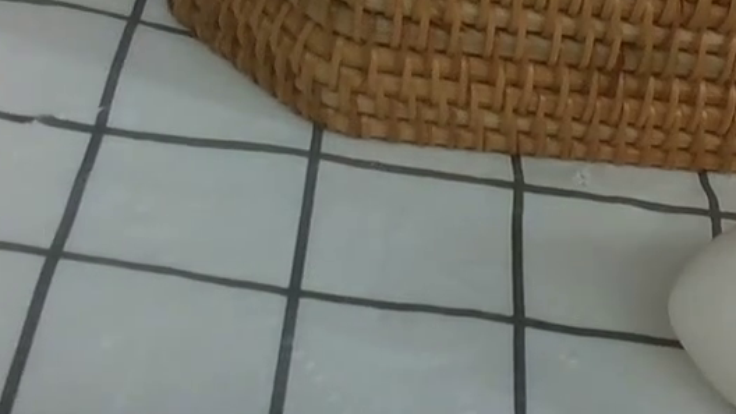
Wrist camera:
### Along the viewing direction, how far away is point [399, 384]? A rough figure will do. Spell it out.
twenty-five centimetres

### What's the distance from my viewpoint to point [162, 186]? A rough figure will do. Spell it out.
twenty-eight centimetres

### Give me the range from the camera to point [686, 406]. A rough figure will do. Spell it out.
twenty-six centimetres

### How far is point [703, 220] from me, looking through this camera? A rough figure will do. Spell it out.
thirty centimetres

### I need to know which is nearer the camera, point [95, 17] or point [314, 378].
point [314, 378]

